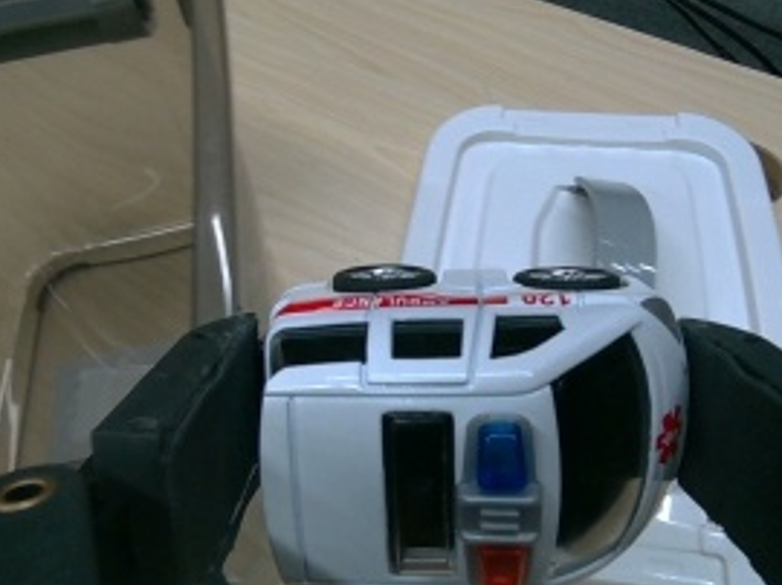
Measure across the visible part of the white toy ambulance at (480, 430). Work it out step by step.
Physical size ≈ 5.6 cm
Edge pixels: (261, 427), (681, 434)
Size in the image = √((681 − 261)² + (434 − 427)²) = 420 px
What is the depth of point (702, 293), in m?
0.277
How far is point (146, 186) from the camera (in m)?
0.350
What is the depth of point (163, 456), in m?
0.064
